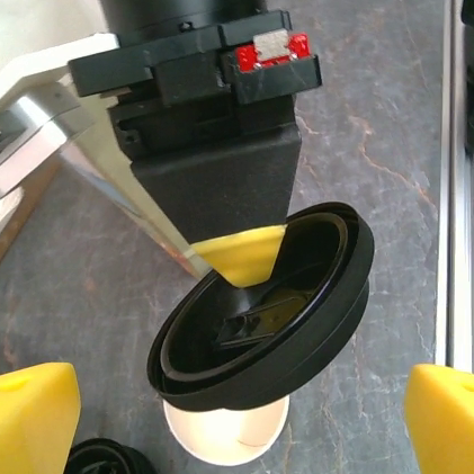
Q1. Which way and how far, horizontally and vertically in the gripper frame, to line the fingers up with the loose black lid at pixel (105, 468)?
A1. The gripper should go 0.110 m left and 0.272 m down.

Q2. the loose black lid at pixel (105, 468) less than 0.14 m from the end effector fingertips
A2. No.

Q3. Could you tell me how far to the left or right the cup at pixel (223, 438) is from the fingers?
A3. Estimate: 0.011 m left.

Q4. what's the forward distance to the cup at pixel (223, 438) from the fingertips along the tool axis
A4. 0.140 m forward.

